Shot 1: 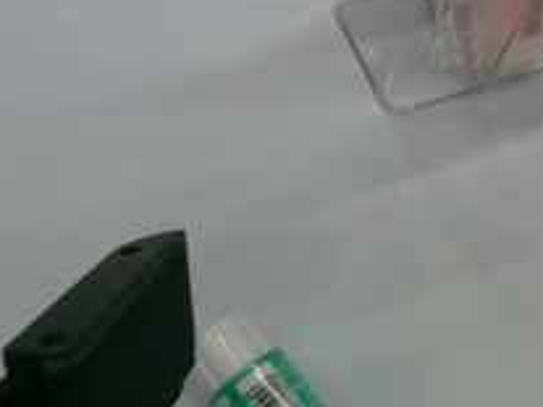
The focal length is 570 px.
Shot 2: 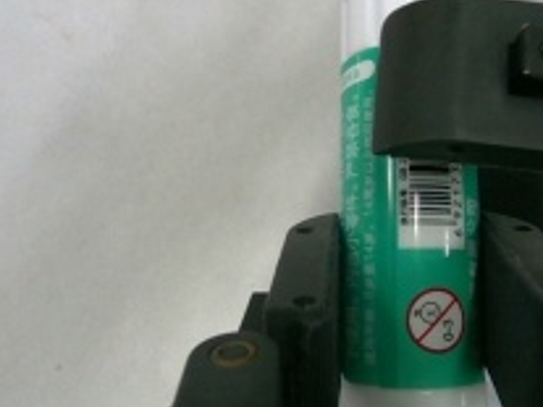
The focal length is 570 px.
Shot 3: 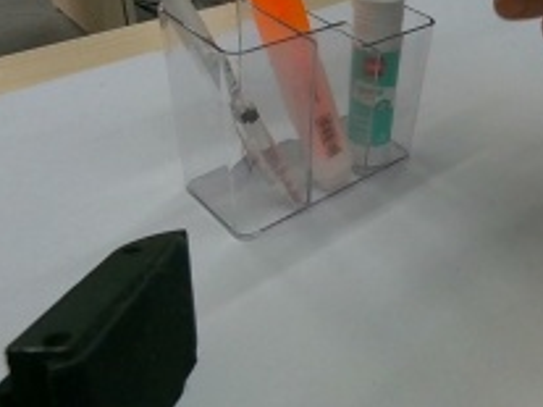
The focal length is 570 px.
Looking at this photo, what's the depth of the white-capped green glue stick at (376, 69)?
That's 11.0 inches.
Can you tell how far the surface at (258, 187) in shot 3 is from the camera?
That's 10.9 inches.
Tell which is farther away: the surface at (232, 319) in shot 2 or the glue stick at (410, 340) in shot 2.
I'd go with the surface at (232, 319) in shot 2.
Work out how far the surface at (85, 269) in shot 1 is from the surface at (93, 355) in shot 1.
I'd say 4.9 inches.
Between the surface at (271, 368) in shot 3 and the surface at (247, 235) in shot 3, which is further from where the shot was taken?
The surface at (247, 235) in shot 3 is further away.
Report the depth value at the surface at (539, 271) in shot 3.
Around 10.5 inches.
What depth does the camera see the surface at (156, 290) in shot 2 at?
Looks like 6.6 inches.
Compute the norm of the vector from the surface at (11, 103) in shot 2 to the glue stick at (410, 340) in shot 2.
It comes to 5.2 inches.
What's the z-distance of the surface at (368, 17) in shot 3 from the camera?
Roughly 12.3 inches.
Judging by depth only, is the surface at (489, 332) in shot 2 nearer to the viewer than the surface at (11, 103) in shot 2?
yep
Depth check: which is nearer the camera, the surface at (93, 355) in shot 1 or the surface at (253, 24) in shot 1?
That's the surface at (93, 355) in shot 1.
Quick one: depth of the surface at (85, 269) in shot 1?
That's 7.5 inches.
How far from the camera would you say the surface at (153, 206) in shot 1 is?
It's 7.8 inches away.
